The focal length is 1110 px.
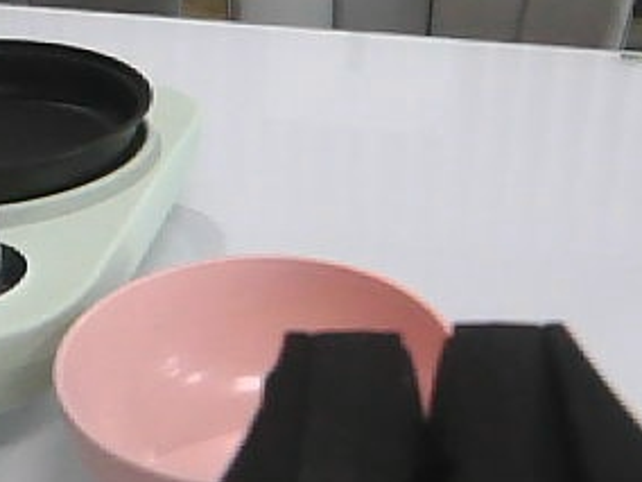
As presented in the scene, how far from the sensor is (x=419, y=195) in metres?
0.632

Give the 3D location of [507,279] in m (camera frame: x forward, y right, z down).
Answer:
(0.553, 0.092, 0.019)

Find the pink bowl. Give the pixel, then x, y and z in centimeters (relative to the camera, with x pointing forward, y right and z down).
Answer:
(227,372), at (43.2, -3.5, 4.9)

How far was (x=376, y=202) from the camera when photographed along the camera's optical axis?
62.4 centimetres

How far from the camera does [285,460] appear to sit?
0.092 metres

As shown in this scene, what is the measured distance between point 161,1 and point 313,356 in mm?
1675

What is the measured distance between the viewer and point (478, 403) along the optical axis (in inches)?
4.05

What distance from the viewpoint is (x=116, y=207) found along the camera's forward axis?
471mm

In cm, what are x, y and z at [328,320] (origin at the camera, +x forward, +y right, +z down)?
(43.3, 0.3, 3.0)

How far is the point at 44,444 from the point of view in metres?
0.427

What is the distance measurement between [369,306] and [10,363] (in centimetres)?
12.8

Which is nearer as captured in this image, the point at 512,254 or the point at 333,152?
the point at 512,254

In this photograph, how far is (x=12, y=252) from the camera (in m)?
0.430

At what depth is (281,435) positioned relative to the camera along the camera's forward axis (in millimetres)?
96

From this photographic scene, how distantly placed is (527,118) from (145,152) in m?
0.327

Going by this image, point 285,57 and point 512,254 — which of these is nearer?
point 512,254

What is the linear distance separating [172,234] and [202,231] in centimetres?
1.5

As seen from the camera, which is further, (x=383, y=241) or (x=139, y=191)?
(x=383, y=241)
